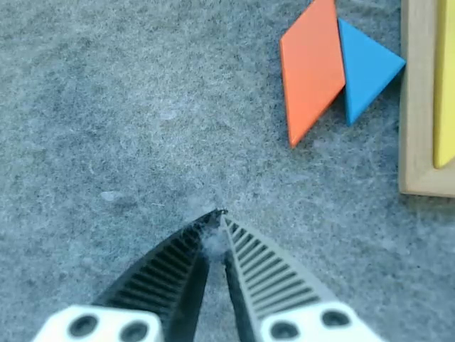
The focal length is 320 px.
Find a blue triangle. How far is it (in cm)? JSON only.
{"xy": [366, 64], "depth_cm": 13.2}
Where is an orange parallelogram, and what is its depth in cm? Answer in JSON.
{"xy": [311, 68], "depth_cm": 13.5}
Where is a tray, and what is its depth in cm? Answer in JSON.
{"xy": [416, 107], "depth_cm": 12.6}
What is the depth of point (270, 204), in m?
0.139
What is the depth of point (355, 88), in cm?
13.1
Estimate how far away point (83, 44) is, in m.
0.168
